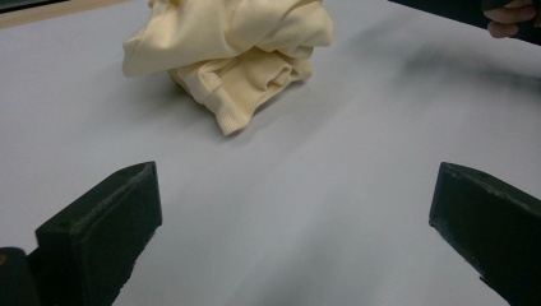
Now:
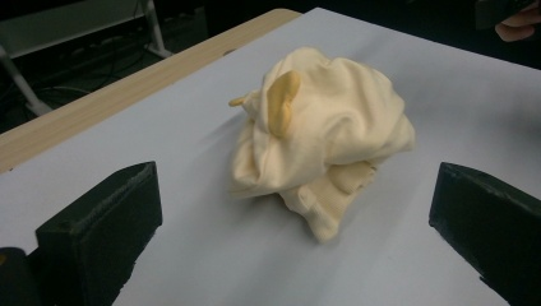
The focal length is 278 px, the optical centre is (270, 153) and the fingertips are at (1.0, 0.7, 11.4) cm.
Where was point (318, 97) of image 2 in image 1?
out of view
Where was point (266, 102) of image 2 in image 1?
out of view
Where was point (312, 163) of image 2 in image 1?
[209, 27]
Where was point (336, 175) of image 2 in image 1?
[250, 69]
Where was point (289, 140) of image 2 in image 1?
[183, 3]
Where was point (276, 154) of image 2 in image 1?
[170, 19]
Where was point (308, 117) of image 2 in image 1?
out of view
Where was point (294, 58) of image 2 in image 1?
out of view
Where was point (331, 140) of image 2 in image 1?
[233, 10]
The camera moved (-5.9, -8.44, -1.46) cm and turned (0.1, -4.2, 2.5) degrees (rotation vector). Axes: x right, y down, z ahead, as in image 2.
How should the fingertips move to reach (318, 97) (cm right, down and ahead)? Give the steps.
Same point in image 1: out of view, so can't triangulate
Depth by eye ≈ 20.9 cm
Right of the camera = (x - centre x) × depth / focal length = (318 - 270) × 20.9 / 278 = 3.6 cm
Down from the camera = (y - centre y) × depth / focal length = (97 - 153) × 20.9 / 278 = -4.2 cm
From the fingertips = (right, down, depth) - fingertips = (3.6, -4.2, 20.9) - (1.0, 0.7, 11.4) = (2.6, -4.9, 9.5) cm
Would the fingertips close on that exact spot? no
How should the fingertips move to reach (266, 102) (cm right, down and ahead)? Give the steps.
Same point in image 1: out of view, so can't triangulate
Depth by eye ≈ 20.5 cm
Right of the camera = (x - centre x) × depth / focal length = (266 - 270) × 20.5 / 278 = -0.3 cm
Down from the camera = (y - centre y) × depth / focal length = (102 - 153) × 20.5 / 278 = -3.8 cm
From the fingertips = (right, down, depth) - fingertips = (-0.3, -3.8, 20.5) - (1.0, 0.7, 11.4) = (-1.3, -4.5, 9.1) cm
Would the fingertips close on that exact spot? no
